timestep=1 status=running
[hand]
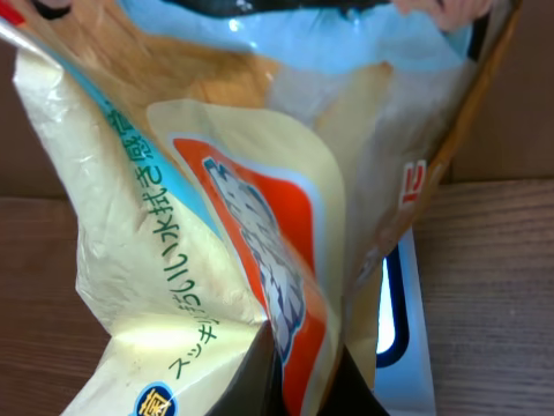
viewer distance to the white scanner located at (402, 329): 19 cm
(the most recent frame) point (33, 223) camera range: 44 cm
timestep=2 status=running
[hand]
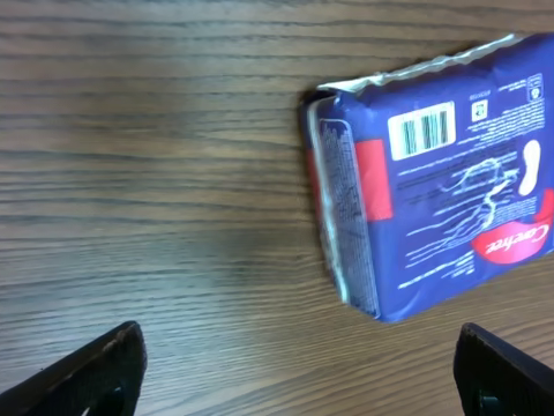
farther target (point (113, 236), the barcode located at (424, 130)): Point (113, 236)
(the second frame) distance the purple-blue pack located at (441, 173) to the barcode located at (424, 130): 2 cm
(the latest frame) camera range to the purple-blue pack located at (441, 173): 17 cm
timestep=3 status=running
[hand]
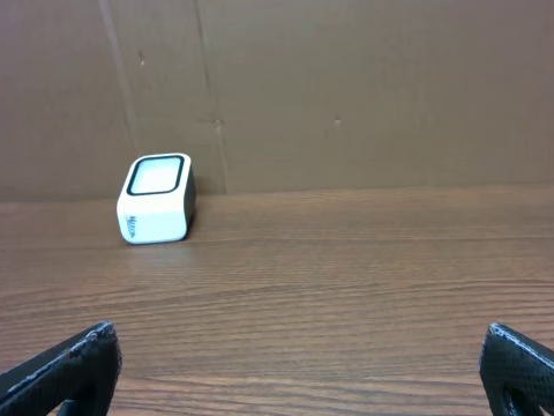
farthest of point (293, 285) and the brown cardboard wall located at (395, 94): The brown cardboard wall located at (395, 94)
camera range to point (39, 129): 64 cm
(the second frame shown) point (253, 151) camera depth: 20 cm
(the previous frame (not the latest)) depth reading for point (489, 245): 20 cm
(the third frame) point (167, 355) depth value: 34 cm
